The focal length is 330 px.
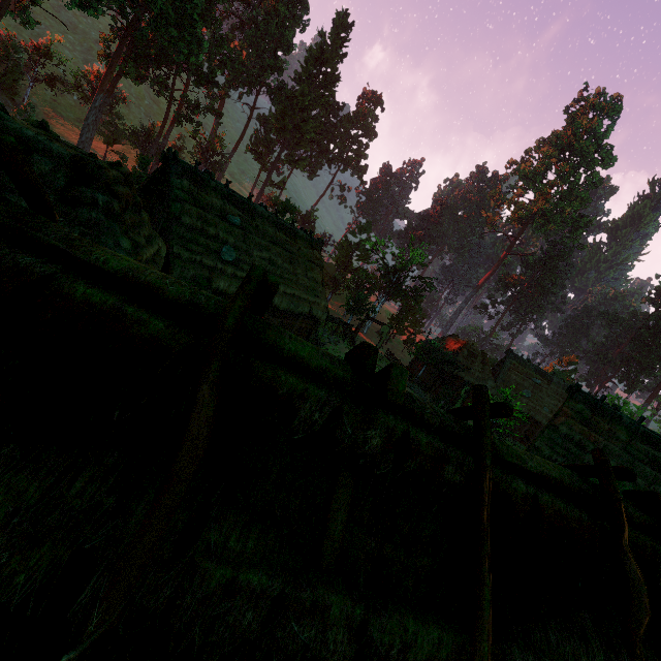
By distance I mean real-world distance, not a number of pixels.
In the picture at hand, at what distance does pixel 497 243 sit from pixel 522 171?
19727mm

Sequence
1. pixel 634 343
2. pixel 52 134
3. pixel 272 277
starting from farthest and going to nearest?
1. pixel 634 343
2. pixel 52 134
3. pixel 272 277

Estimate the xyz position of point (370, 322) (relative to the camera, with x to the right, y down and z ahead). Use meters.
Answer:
(5.53, -1.08, 45.97)

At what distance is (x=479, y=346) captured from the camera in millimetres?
72125

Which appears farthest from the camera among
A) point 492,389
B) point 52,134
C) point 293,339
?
point 492,389

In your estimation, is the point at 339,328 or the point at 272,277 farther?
the point at 339,328

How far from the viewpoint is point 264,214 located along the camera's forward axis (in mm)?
21422

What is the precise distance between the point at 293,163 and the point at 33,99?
3415 cm

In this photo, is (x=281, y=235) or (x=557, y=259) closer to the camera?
(x=281, y=235)

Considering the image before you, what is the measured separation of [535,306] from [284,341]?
78910mm

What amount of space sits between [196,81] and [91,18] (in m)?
45.4

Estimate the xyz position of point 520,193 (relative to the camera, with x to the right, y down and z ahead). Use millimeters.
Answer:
(37453, -27043, 65312)

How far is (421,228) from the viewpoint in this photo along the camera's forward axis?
67875 mm

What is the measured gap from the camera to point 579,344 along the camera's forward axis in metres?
68.5

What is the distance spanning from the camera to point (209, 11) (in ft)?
123

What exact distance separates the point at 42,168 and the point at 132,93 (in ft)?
218

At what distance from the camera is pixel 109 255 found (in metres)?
2.29

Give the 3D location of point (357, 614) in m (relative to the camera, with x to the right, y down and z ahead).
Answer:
(0.17, 1.73, 2.02)

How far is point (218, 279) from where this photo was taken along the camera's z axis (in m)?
17.3

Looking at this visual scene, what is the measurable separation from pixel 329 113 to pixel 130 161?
107 ft

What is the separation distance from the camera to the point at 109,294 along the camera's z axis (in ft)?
6.80

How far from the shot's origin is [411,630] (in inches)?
82.8
